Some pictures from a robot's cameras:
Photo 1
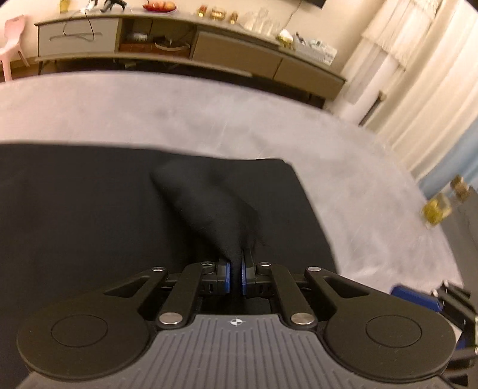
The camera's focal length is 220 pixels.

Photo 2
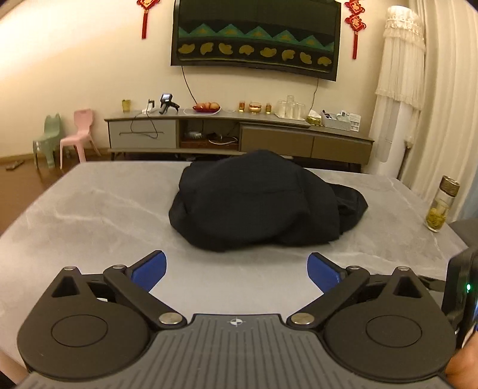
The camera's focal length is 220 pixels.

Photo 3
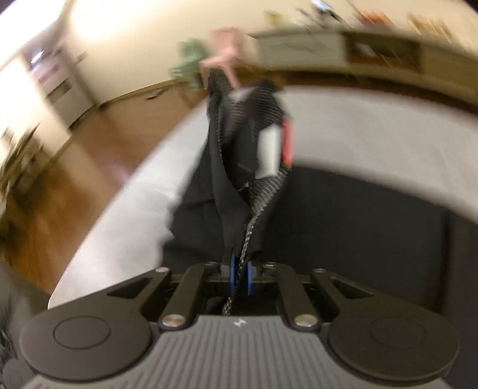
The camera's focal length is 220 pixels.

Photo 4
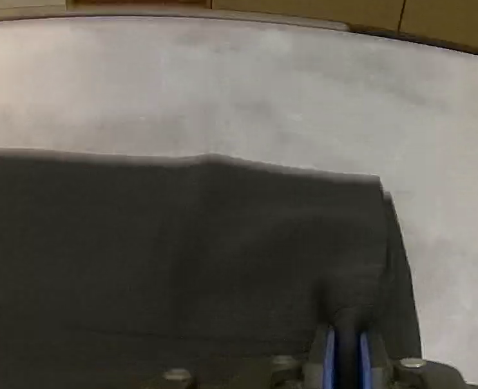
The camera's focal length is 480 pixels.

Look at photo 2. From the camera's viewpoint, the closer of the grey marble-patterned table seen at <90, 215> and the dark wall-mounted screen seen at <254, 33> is the grey marble-patterned table.
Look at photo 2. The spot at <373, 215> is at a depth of 498 millimeters.
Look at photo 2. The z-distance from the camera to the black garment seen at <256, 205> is 382 millimeters.
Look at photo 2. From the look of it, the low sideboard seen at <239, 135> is 1644 millimeters from the camera.
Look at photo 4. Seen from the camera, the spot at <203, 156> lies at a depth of 262 millimeters.
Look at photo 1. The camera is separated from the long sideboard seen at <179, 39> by 1192 millimeters.
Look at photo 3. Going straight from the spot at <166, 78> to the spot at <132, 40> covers 755 millimeters.
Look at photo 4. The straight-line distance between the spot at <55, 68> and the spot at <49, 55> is 32 millimeters.
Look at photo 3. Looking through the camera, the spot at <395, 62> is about 964 millimeters away.
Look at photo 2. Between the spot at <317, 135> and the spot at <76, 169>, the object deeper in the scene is the spot at <317, 135>.
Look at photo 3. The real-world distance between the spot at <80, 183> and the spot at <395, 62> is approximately 2760 millimeters.
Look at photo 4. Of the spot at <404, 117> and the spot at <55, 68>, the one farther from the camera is the spot at <55, 68>.
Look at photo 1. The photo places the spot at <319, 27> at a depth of 1271 millimeters.
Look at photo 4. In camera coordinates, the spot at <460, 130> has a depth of 296 millimeters.
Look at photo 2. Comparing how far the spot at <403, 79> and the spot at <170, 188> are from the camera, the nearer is the spot at <170, 188>.
